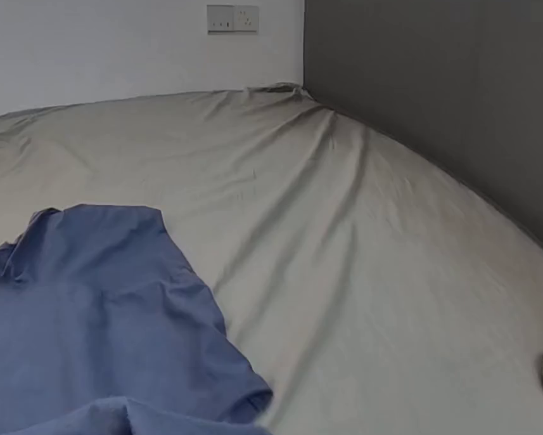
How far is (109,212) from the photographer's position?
1.317 feet

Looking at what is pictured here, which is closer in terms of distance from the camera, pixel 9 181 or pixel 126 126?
pixel 9 181

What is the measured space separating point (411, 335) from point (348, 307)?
0.225 ft

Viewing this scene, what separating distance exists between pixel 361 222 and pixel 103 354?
37.5 cm

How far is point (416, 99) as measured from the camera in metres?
0.779

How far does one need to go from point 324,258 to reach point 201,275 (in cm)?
14.3

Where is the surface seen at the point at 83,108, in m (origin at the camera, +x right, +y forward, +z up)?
(-0.546, 0.975, 0.359)

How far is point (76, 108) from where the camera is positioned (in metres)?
0.987

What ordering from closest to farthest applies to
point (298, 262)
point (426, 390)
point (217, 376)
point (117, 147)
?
point (217, 376)
point (426, 390)
point (298, 262)
point (117, 147)

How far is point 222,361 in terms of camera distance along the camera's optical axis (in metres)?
0.260

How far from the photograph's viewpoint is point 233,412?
22.7 cm

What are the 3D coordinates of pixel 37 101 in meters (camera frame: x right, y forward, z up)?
(-0.728, 0.980, 0.419)

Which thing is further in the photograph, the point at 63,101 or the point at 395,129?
the point at 63,101

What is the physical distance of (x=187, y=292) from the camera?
32.2 cm

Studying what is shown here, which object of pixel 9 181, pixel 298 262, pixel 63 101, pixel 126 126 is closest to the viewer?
pixel 298 262

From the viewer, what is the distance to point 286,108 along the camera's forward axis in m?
1.027

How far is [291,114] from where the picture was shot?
3.169ft

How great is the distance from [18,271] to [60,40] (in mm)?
955

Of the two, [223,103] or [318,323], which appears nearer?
[318,323]

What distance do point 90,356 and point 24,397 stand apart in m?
0.065

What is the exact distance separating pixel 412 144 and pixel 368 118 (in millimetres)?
183

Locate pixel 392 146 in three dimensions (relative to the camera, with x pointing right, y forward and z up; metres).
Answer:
(0.286, 0.825, 0.168)

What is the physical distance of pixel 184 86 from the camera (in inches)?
45.86
